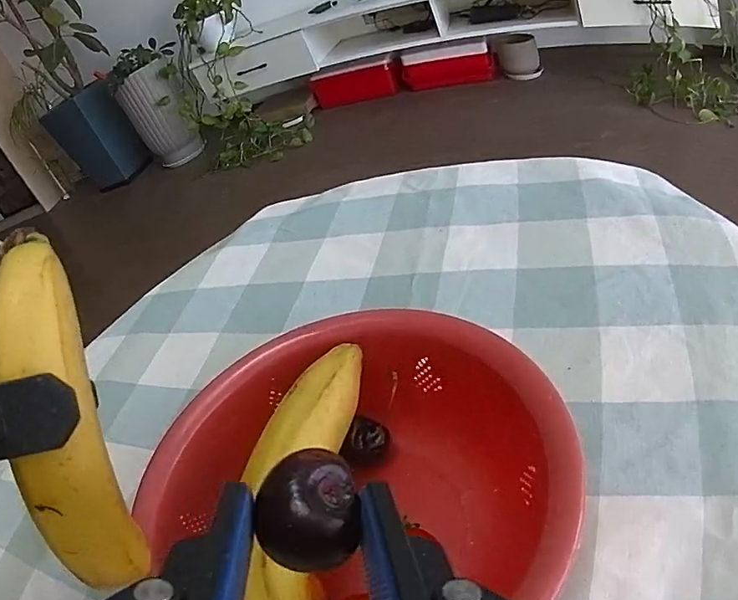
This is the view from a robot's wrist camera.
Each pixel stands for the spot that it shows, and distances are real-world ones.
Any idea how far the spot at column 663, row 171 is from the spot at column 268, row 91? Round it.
Approx. 64 inches

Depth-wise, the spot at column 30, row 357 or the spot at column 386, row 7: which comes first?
The spot at column 30, row 357

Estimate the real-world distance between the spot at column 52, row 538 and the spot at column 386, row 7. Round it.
Approx. 73 inches

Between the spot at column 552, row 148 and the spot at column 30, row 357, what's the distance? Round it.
Approx. 58 inches

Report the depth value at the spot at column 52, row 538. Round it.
Approx. 5 inches

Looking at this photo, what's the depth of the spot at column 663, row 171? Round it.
Approx. 46 inches

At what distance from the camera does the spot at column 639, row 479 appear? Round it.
Approx. 8 inches

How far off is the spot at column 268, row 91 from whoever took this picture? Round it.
Approx. 83 inches

